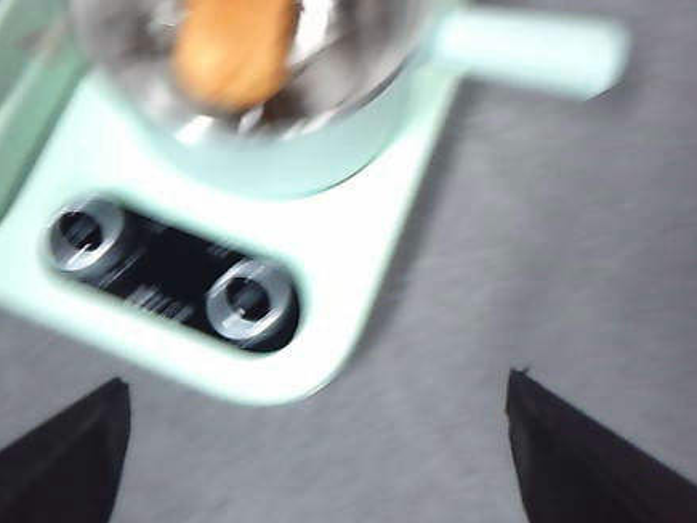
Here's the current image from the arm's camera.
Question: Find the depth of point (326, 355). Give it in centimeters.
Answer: Around 34.5 cm.

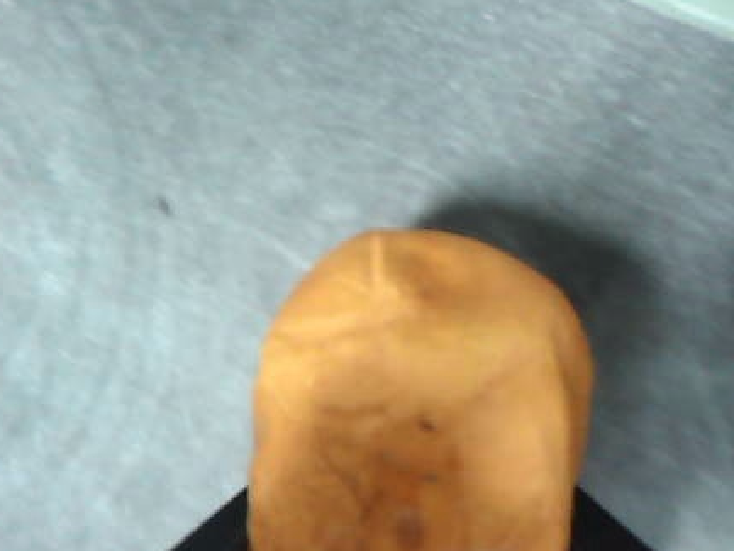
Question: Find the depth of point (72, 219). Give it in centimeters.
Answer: Around 17.0 cm.

